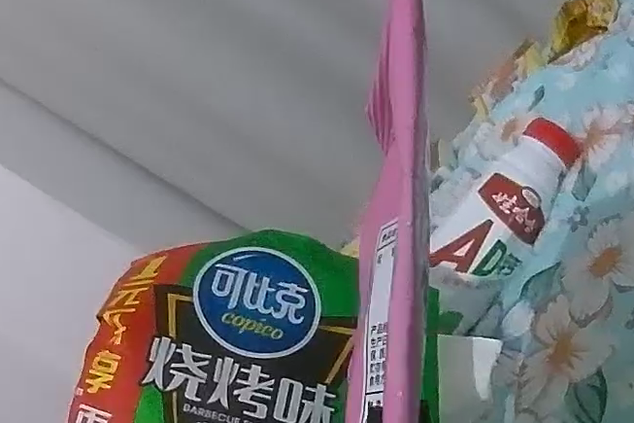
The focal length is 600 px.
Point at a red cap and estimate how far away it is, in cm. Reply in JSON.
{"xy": [541, 130], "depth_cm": 36.2}
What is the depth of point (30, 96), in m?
1.171
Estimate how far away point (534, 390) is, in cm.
28.9
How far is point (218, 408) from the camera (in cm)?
22.3
